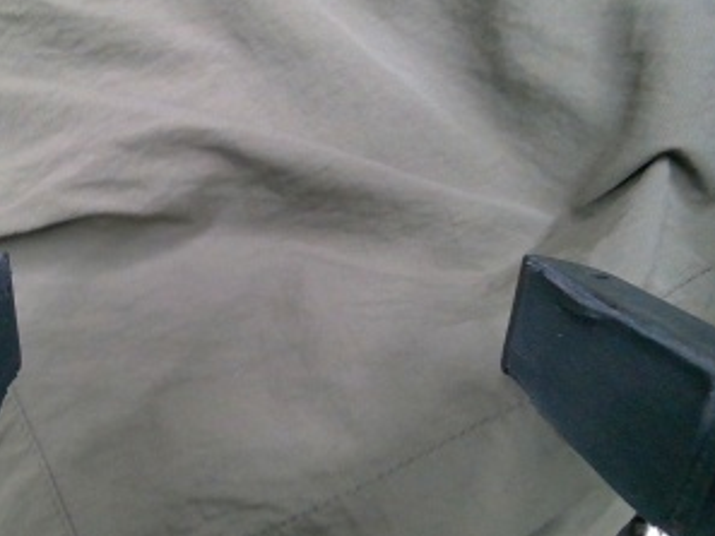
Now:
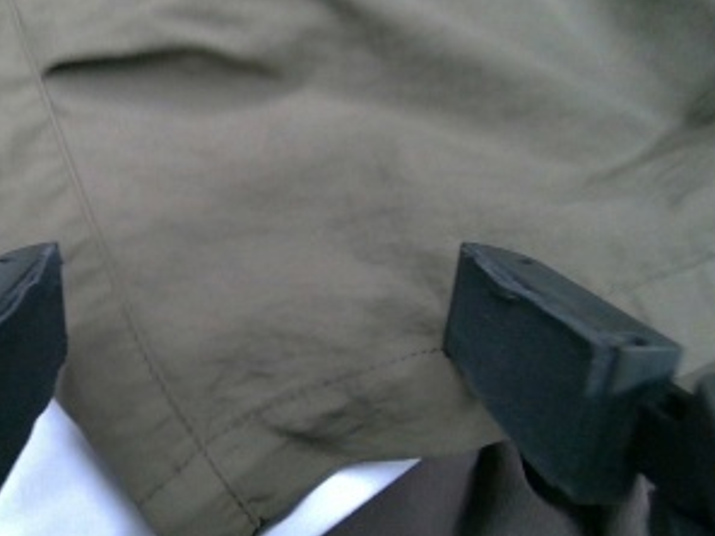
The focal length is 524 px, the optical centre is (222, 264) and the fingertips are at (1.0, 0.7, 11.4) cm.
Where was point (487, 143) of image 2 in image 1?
[395, 260]
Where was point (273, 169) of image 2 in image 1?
[188, 315]
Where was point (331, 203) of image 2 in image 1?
[245, 343]
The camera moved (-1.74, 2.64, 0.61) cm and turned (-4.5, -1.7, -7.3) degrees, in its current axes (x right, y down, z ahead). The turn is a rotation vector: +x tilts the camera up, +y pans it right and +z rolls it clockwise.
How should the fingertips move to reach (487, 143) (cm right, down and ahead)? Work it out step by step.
In image 1: (395, 260)
Lens distortion: small
With the camera's turn undone = (395, 260) rotated by (4.5, 1.7, 7.3) degrees = (414, 242)
Parallax in y = 242 - 143 = 99 px
Pixels from centre = 242 - 264 = -22 px
Depth = (focal length * move down - pixels from centre * move ahead) / parallax = (524 * 2.64 - (-22) * 0.61) / 99 = (1383.36 - (-13.42)) / 99 = 1396.78 / 99 = 14.1 cm
Right of the camera = (x - centre x) * depth / focal length = (487 - 222) * 14.1 / 524 = 7.1 cm
Down from the camera = (y - centre y) * depth / focal length = (143 - 264) * 14.1 / 524 = -3.3 cm
Offset = (right, down, depth) - fingertips = (7.1, -3.3, 14.1) - (1.0, 0.7, 11.4) = (6.1, -4.0, 2.7) cm
Between the fingers? no
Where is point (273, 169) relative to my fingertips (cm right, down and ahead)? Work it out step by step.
In image 1: (188, 315)
Lens distortion: small
With the camera's turn undone = (188, 315) rotated by (4.5, 1.7, 7.3) degrees = (200, 270)
Parallax in y = 270 - 169 = 101 px
Pixels from centre = 270 - 264 = 6 px
Depth = (focal length * move down - pixels from centre * move ahead) / parallax = (524 * 2.64 - 6 * 0.61) / 101 = (1383.36 - 3.66) / 101 = 1379.7 / 101 = 13.7 cm
Right of the camera = (x - centre x) * depth / focal length = (273 - 222) * 13.7 / 524 = 1.3 cm
Down from the camera = (y - centre y) * depth / focal length = (169 - 264) * 13.7 / 524 = -2.5 cm
Offset = (right, down, depth) - fingertips = (1.3, -2.5, 13.7) - (1.0, 0.7, 11.4) = (0.3, -3.2, 2.3) cm
Between the fingers? no
